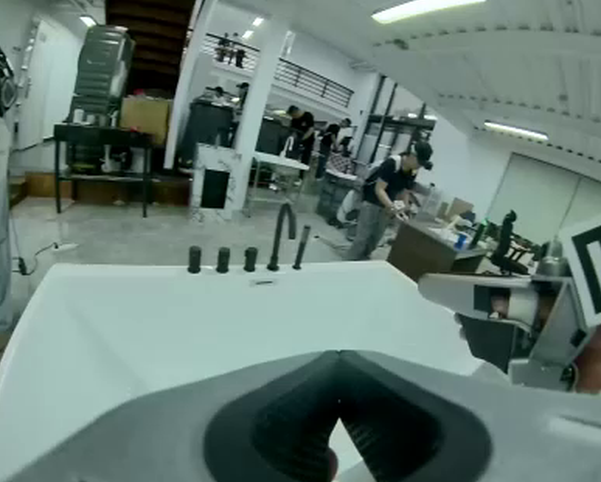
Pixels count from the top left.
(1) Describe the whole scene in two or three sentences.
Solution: The view looks over a gripper into a large, bright indoor workspace with white walls and strip lights on the ceiling. Several people are working in the background, one of them standing at a table in a dark cap. Tables, boxes and equipment are spread around the room, and a railing runs along an upper level.
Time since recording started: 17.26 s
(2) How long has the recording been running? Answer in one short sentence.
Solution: The recording has been running for 17.26 s.
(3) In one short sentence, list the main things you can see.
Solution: A white bathtub, a dark faucet, gripper parts, tables, a cardboard box, a railing and several people are in view.
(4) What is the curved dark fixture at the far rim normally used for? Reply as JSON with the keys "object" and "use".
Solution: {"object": "faucet", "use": "running water into a tub"}
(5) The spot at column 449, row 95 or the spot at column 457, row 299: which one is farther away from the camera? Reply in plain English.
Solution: The spot at column 449, row 95.
